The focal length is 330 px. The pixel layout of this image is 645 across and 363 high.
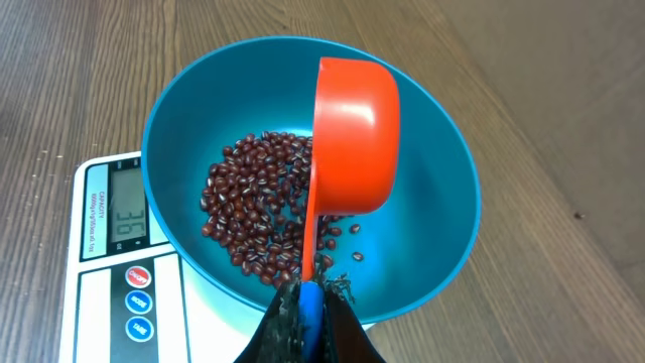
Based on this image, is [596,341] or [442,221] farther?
[596,341]

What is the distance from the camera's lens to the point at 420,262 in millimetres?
173

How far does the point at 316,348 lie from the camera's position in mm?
72

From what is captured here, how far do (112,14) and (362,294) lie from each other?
1.149 ft

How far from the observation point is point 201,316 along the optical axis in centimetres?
18.2

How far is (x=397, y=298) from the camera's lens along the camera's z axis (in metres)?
0.15

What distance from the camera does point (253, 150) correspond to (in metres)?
0.22

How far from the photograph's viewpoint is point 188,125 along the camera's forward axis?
7.03 inches

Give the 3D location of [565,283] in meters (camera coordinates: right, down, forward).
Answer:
(0.214, 0.090, 0.282)

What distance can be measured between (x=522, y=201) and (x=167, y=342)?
32.5cm

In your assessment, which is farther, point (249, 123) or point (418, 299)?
point (249, 123)

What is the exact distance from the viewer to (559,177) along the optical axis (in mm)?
351

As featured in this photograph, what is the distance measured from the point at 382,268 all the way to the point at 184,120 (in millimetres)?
141

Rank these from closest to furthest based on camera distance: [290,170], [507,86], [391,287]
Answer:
[391,287] → [290,170] → [507,86]

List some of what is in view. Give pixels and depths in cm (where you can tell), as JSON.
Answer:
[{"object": "bowl", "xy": [428, 242], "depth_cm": 18.0}, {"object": "orange scoop", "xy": [352, 127]}]

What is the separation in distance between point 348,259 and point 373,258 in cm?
1.6

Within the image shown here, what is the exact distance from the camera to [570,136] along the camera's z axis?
0.34 meters

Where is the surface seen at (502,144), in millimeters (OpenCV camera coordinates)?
(202, -39, 361)
